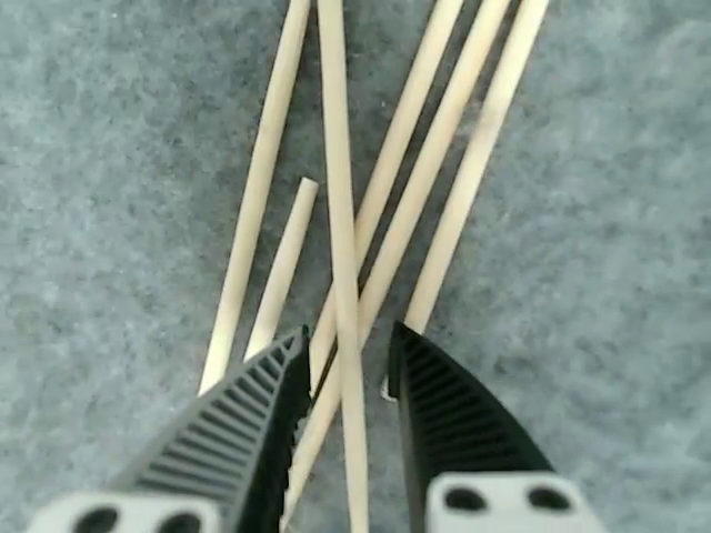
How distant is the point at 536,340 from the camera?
13.0 cm

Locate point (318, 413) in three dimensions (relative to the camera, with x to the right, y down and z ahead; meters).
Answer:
(-0.009, 0.039, 0.135)

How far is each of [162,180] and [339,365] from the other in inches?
2.62

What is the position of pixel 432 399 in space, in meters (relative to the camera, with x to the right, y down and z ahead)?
(0.016, 0.026, 0.099)

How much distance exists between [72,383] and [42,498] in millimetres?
37

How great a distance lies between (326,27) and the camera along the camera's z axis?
120 mm

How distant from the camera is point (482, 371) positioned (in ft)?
0.432

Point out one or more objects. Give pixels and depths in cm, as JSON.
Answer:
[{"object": "loose wooden chopsticks", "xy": [339, 167], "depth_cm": 12.4}]

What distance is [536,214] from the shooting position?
0.126 metres

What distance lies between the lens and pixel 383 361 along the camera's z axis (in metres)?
0.133

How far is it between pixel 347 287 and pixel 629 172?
0.075 metres

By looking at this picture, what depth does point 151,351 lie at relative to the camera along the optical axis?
136mm

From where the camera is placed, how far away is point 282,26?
12.4 cm

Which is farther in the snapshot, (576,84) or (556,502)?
(576,84)

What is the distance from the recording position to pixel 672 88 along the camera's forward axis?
12.0 cm

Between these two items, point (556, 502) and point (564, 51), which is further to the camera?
point (564, 51)

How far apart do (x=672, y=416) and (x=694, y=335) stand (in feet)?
0.072
